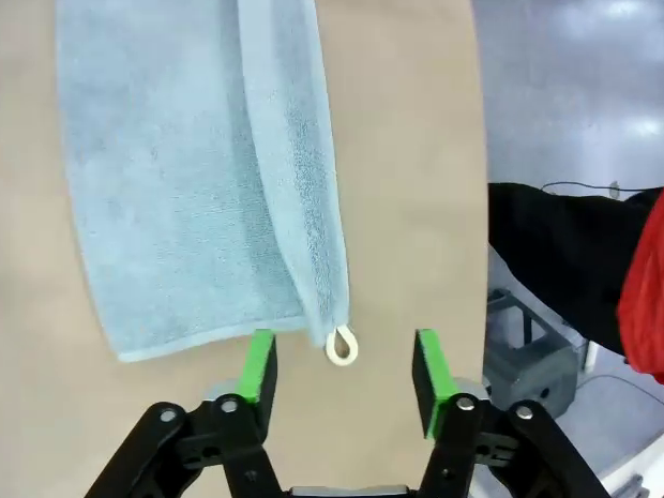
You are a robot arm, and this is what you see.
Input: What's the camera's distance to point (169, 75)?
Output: It's about 201 millimetres away.
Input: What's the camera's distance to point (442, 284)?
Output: It's about 265 millimetres away.
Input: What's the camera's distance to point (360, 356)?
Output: It's about 263 millimetres away.
